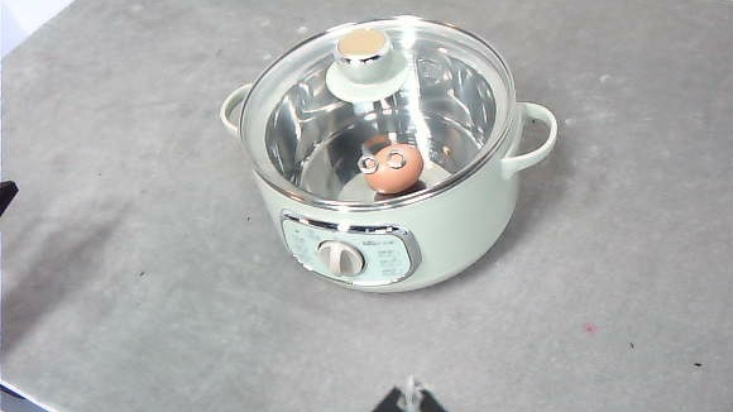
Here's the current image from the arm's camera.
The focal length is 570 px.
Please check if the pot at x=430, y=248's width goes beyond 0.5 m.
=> Nope.
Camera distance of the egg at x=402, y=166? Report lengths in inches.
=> 20.8 in.
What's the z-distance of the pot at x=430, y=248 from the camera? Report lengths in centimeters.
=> 47.3 cm.
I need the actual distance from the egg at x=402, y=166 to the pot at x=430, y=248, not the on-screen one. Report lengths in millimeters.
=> 101 mm.
